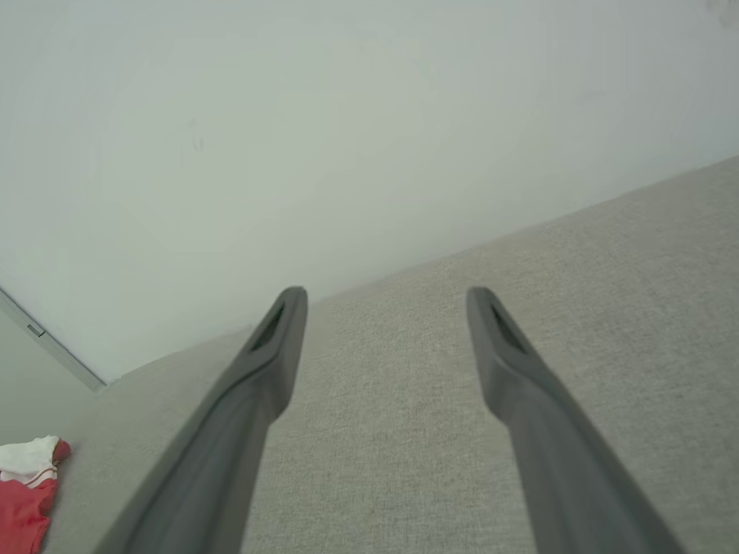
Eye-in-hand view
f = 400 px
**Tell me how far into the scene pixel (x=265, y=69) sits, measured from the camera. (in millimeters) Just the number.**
560

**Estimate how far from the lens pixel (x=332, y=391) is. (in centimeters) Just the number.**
34.4

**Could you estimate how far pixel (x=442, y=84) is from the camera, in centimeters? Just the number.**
53.2

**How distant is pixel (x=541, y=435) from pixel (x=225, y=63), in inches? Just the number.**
25.3

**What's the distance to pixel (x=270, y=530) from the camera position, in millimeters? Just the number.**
259

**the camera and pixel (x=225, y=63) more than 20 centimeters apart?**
yes

